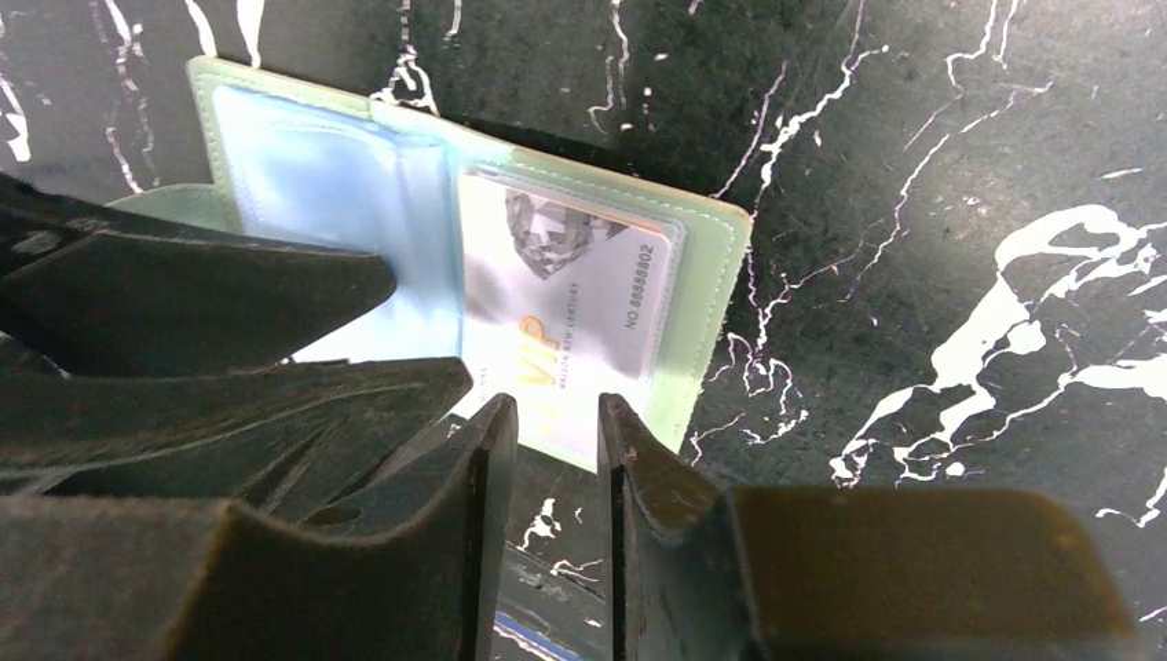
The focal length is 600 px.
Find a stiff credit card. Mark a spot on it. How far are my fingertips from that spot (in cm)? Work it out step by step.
Where the fingertips would meet: at (552, 407), depth ≈ 14.9 cm
Stiff credit card: at (569, 262), depth ≈ 15.3 cm
Ahead = object depth - fingertip depth = 15.3 - 14.9 = 0.4 cm
Right of the fingertips ≈ 0.4 cm
Down from the fingertips ≈ -3.7 cm
Total distance = √(ahead² + right² + down²) = √(0.4² + 0.4² + (-3.7)²) = 3.7 cm
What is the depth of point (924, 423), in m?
0.153
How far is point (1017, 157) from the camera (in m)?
0.113
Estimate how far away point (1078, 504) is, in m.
0.150
